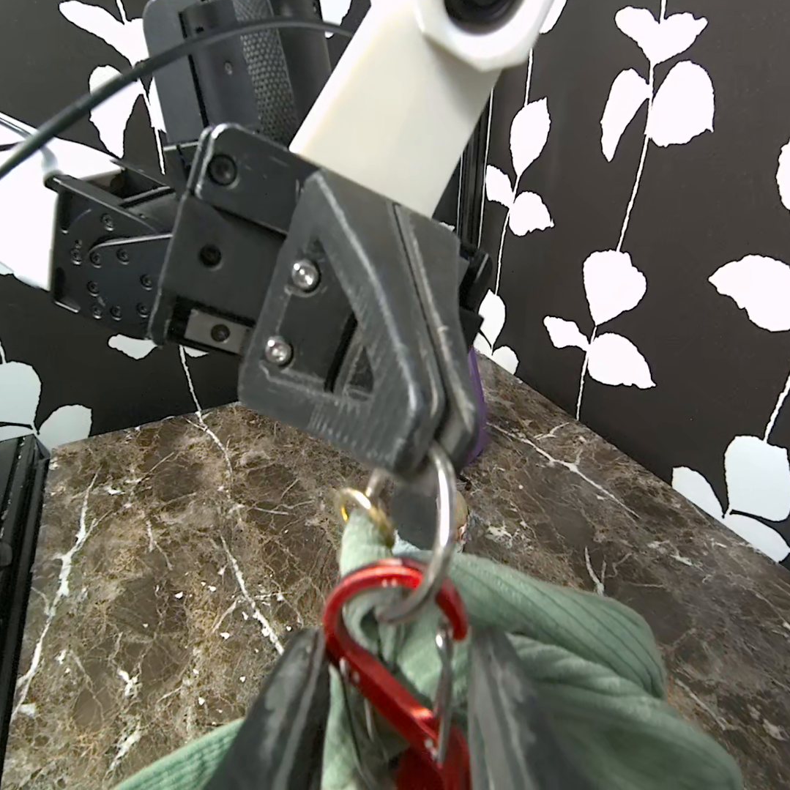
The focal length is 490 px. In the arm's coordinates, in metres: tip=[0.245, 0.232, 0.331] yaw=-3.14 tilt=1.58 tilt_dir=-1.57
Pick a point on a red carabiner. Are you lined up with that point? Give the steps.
Red carabiner: at (366, 675)
Spot straight below the gripper: (394, 644)
Error right in the image ≈ -0.005 m
Error up in the image ≈ -0.012 m
Image right, in the arm's axes = (cos(yaw), sin(yaw)) = (cos(-3.14), sin(-3.14)) = (-1.000, -0.002)
Image up, in the arm's axes = (-sin(yaw), cos(yaw)) = (0.002, -1.000)
Move = error right · image right + error up · image up = -0.005 · (-1.000, -0.002) + (-0.012) · (0.002, -1.000) = (0.005, 0.012) m
Goal = tip + move = (0.245, 0.232) + (0.005, 0.012) = (0.250, 0.244) m
Distance to move = √(0.005² + 0.012²) = 0.013 m
Lined up (within 0.02 m)? 0.013 < 0.02, so yes
